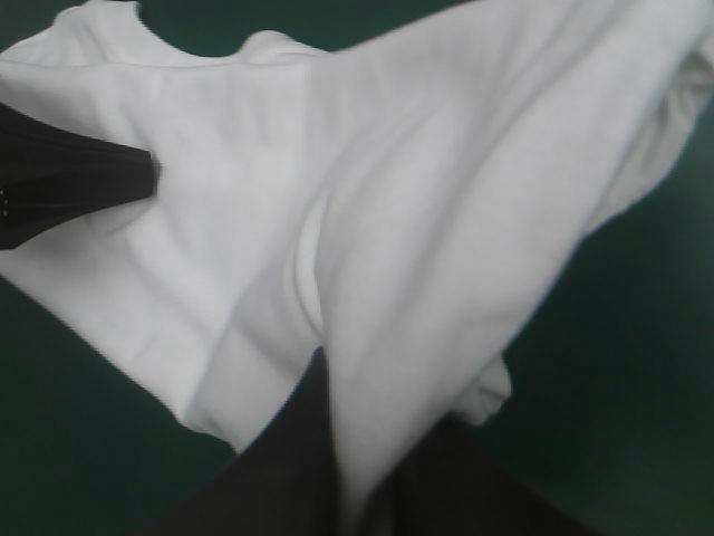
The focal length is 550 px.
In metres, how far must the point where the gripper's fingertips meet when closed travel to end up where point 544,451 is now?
0.10

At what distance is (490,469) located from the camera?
76 mm

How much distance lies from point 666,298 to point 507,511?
0.14m

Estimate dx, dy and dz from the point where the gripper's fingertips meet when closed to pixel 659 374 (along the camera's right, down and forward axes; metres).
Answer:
(0.094, 0.009, 0.052)

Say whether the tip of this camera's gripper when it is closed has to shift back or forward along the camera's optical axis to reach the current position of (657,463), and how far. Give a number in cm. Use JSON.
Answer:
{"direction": "forward", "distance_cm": 5.0}

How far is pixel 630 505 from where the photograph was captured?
0.574 ft

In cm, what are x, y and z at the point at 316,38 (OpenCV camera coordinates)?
(-1.8, -9.3, 25.2)

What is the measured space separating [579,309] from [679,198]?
0.153ft

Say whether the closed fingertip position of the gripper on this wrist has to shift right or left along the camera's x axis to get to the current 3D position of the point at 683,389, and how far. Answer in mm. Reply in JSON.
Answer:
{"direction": "right", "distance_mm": 99}

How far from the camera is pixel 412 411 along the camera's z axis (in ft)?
0.30

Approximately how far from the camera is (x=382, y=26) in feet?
0.77

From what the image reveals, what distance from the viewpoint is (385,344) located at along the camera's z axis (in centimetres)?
11.4

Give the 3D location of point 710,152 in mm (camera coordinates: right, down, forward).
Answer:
(109, -28, 171)

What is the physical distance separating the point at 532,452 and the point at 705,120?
0.12 metres

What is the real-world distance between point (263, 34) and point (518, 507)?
0.802 feet

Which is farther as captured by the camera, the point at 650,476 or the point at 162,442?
the point at 162,442

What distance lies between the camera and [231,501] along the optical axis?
65 millimetres

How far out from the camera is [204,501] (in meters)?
0.07

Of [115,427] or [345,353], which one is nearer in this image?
[345,353]

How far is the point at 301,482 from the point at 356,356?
4.2cm

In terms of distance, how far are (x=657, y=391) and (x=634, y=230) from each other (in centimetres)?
5.1

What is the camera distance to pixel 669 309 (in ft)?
0.57

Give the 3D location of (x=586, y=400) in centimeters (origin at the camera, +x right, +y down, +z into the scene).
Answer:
(7.6, 5.2, 18.3)

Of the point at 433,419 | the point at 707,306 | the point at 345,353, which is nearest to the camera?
the point at 433,419

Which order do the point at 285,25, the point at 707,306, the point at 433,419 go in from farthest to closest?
the point at 285,25 → the point at 707,306 → the point at 433,419

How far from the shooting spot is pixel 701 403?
0.552ft

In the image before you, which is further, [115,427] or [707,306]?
[115,427]
